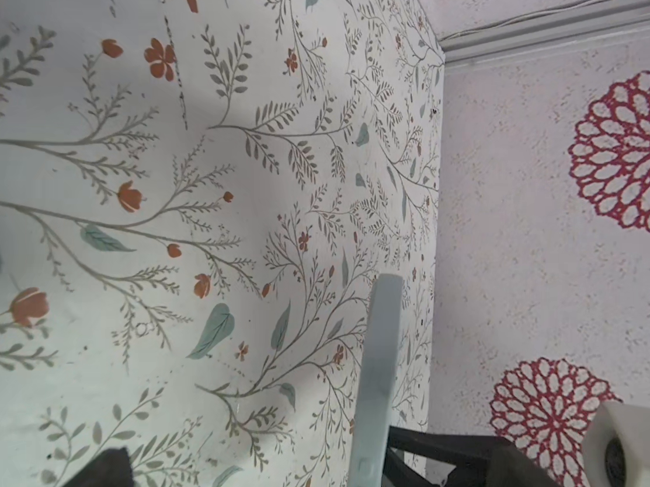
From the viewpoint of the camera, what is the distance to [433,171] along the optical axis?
56.5cm

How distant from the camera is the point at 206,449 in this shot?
0.203 metres

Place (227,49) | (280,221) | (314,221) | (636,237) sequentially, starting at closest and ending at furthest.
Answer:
(227,49) → (280,221) → (314,221) → (636,237)

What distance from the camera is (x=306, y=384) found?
287 mm

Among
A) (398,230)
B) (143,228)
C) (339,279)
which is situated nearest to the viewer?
(143,228)

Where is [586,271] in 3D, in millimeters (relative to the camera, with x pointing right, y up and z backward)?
(365, -37, -565)

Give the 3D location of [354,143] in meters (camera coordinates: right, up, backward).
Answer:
(0.024, 0.082, -0.345)

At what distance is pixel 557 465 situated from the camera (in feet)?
1.844

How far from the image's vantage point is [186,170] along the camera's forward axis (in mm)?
189

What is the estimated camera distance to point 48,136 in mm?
136

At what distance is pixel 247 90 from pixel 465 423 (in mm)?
593

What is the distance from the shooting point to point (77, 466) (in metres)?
0.146

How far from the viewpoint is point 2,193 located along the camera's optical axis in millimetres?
124

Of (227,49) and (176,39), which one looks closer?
(176,39)

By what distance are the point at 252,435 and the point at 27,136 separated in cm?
18.7

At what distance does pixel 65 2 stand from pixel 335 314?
0.822 ft

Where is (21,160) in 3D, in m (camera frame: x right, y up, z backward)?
(-0.102, 0.026, -0.129)

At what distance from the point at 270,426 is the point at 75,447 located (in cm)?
12.6

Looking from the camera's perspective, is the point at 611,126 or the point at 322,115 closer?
the point at 322,115

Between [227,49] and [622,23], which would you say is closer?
[227,49]

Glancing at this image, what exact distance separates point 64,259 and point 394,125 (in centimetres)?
35.7

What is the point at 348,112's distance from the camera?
33.6 centimetres

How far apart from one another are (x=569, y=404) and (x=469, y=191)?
0.323 m
